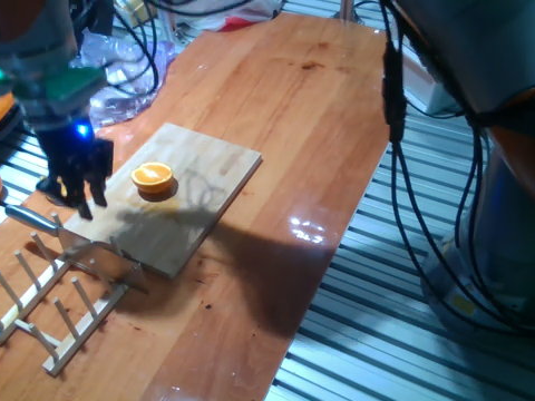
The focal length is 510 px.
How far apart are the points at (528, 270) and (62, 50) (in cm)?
64.0
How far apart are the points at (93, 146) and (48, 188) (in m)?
0.094
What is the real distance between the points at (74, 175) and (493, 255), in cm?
58.4
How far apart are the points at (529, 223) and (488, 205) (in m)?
0.053
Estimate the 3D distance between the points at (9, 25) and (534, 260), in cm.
68.2
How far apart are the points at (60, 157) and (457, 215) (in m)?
0.562
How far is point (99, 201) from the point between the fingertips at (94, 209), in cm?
1.7
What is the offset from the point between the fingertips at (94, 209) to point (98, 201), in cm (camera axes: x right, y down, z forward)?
0.4, -1.4, 1.0
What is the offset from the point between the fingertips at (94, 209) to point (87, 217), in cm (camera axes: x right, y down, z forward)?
-0.3, 1.2, -2.0
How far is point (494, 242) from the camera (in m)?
0.666
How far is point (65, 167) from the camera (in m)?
0.716
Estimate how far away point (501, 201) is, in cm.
66.7
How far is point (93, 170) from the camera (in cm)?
76.4
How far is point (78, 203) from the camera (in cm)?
76.1
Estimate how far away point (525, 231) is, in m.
0.651
